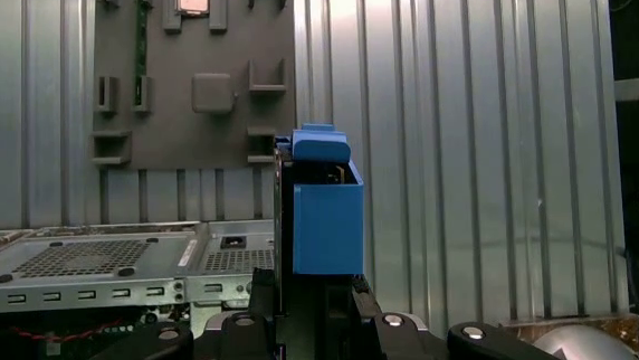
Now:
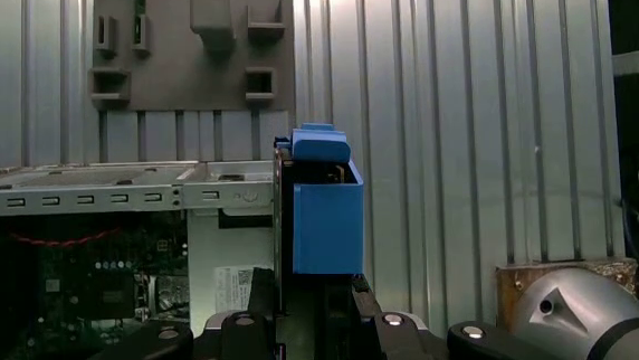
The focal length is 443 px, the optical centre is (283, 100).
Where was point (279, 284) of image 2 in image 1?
on the gripper
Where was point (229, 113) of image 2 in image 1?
[231, 171]
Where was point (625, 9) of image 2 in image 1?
[626, 28]
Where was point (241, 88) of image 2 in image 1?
[243, 150]
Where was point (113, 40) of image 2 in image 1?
[113, 100]
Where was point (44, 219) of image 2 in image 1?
[45, 310]
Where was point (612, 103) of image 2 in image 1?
[616, 156]
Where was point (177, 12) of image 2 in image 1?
[178, 70]
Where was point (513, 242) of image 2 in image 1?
[515, 297]
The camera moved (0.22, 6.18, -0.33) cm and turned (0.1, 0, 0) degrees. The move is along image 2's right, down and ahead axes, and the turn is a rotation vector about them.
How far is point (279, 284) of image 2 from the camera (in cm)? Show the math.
In image 1: it moves with the camera, so can't triangulate
Depth by eye: about 13.1 cm
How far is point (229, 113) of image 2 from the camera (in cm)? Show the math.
In image 1: (231, 171)
Lens distortion: small
Without the rotation = (231, 171) rotated by (-0.1, 0, 0) degrees = (231, 172)
Shift in y = 172 - 113 = 59 px
Pixels from centre = 172 - 100 = 72 px
Depth = (focal length * move down - pixels from centre * move ahead) / shift = (443 * 6.18 - 72 * (-0.33)) / 59 = (2737.74 - (-23.76)) / 59 = 2761.5 / 59 = 46.8 cm
